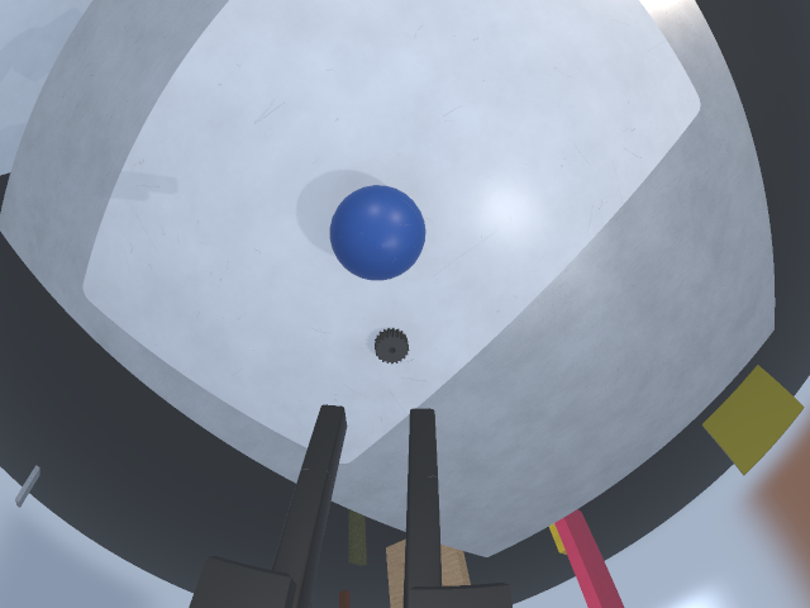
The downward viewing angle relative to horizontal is 63°.
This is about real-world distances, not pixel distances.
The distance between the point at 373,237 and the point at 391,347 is 142 mm.
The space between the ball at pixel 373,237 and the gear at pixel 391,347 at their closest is 68 mm.
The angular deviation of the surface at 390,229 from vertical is 68°.
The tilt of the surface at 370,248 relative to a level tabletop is 9°.
